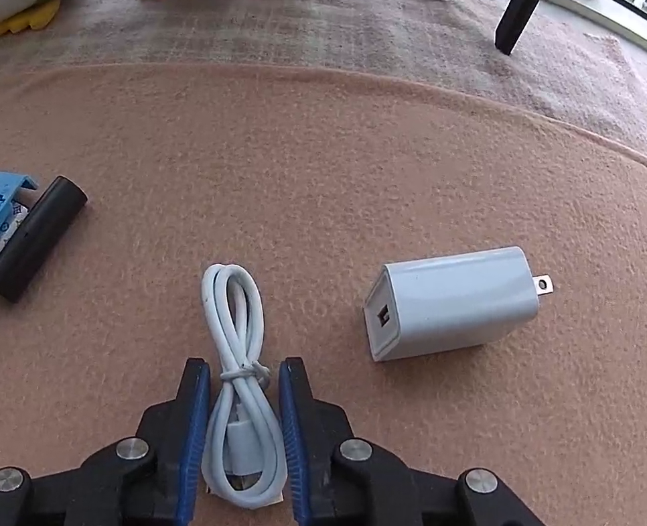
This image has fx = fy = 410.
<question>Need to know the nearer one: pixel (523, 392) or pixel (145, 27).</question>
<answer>pixel (523, 392)</answer>
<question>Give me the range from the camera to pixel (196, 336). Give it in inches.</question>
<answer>5.1 in</answer>
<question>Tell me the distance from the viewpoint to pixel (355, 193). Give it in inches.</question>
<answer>6.3 in</answer>
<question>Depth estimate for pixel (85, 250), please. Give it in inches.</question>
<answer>5.4 in</answer>
